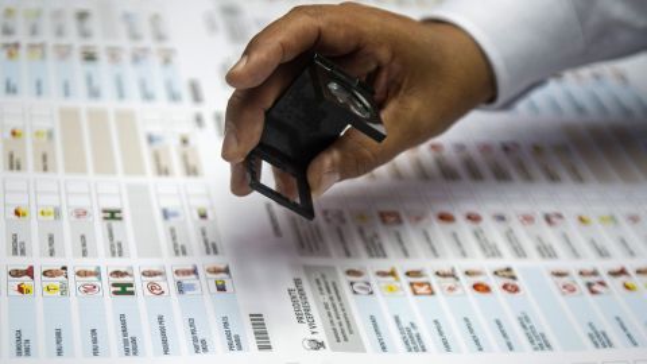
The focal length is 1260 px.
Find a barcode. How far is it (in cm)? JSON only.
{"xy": [260, 332], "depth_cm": 72.8}
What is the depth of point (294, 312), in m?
0.749
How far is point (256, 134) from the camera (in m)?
0.751
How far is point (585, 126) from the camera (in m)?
0.996
